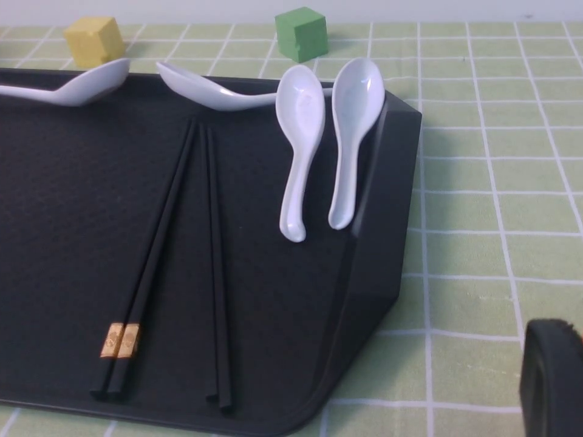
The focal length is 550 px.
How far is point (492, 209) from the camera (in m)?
0.353
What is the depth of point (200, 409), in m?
0.255
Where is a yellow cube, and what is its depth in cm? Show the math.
Pixel: (93, 35)
Edge pixels: (70, 49), (119, 30)
Apparent span = sqrt((119 - 70)**2 + (49 - 30)**2) = 53 px
Actual span ~ 4.8 cm
Distance from the camera = focal length * actual span / apparent span = 550 * 4.8 / 53 = 49.8 cm
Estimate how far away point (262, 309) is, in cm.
29.8
